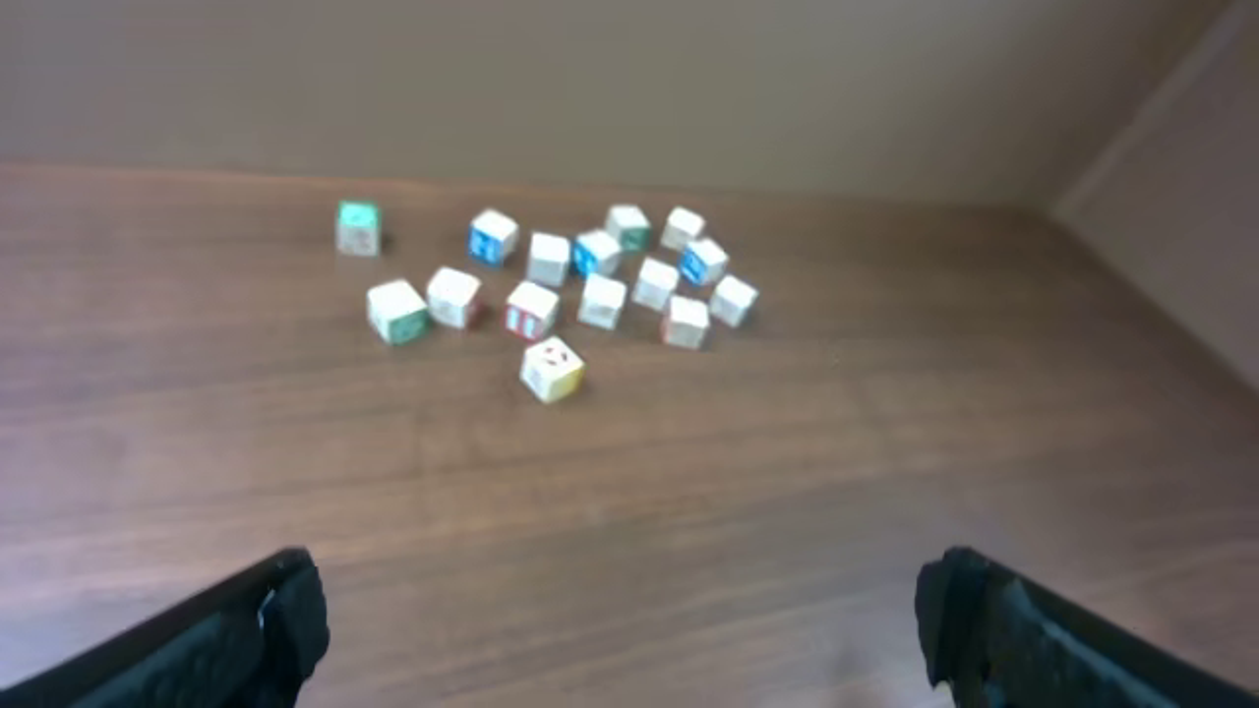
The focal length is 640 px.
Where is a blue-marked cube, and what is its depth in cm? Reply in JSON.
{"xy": [492, 233], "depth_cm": 53.4}
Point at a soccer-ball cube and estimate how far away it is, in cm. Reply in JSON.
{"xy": [553, 366], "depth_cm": 44.9}
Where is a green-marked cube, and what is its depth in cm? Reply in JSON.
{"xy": [360, 215], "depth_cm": 50.4}
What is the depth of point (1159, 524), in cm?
54.7
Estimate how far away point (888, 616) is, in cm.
41.5
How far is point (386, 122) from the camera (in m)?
0.565
